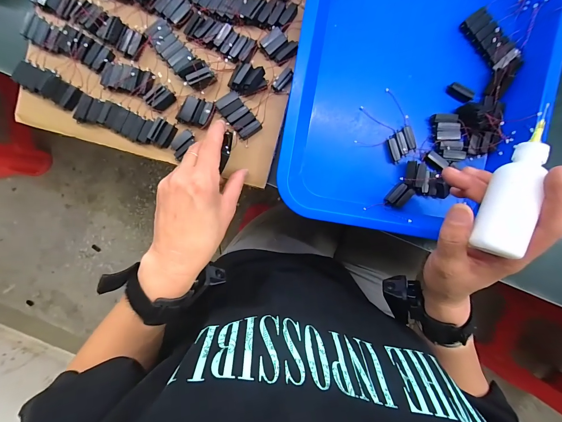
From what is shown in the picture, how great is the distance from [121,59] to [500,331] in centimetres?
135.3

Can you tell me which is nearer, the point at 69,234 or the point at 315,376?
the point at 315,376

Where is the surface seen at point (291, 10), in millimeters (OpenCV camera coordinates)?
(12, -226, 307)

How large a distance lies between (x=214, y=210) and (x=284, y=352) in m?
0.14

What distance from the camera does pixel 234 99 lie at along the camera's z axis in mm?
312

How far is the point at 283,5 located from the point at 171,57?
140mm

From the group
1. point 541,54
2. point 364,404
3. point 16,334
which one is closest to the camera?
point 364,404

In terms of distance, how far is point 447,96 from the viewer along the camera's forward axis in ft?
1.05

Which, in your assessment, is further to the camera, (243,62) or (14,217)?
(14,217)

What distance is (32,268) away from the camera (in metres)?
1.08

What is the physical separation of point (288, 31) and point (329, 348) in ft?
1.11

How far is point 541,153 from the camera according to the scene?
20.3 centimetres

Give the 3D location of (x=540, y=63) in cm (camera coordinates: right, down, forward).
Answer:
(27.8, -15.8, 29.1)

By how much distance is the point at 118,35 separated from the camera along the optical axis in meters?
0.31

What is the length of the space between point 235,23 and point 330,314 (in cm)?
34.7

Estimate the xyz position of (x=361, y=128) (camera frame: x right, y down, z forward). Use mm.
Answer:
(97, -100, 328)

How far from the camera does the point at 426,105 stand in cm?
32.4

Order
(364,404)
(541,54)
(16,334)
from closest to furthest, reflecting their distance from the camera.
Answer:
(364,404) < (541,54) < (16,334)

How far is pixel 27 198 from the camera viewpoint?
1051 millimetres

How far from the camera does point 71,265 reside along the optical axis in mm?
1057

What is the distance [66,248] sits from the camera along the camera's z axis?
1.06 meters

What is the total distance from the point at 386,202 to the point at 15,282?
1.43m

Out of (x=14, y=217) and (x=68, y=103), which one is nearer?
(x=68, y=103)
